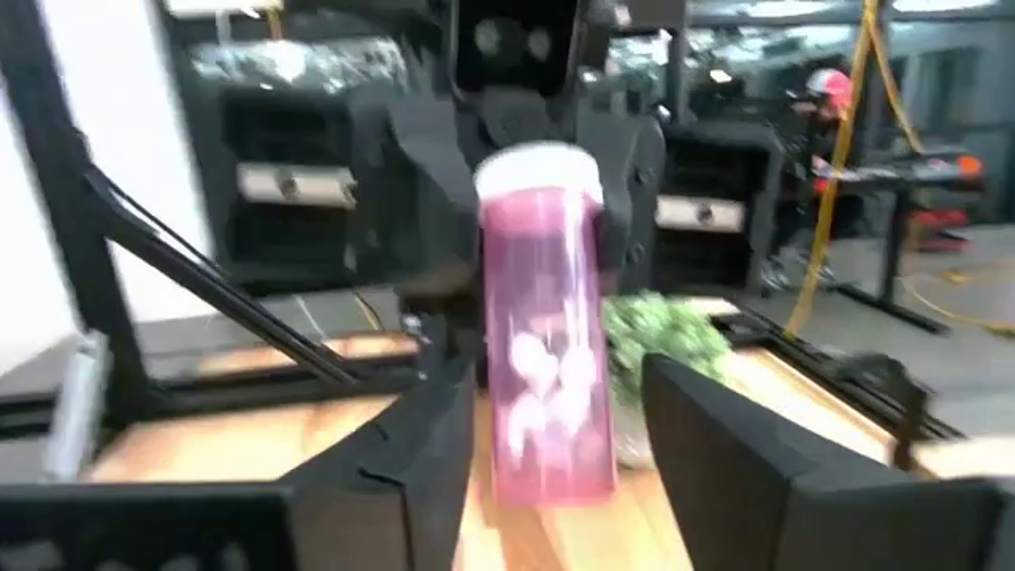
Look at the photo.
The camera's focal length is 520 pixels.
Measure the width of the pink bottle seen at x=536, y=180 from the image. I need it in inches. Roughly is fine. 1
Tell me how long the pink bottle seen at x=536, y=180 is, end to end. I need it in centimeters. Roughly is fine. 8
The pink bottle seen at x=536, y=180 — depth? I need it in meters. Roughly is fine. 0.12
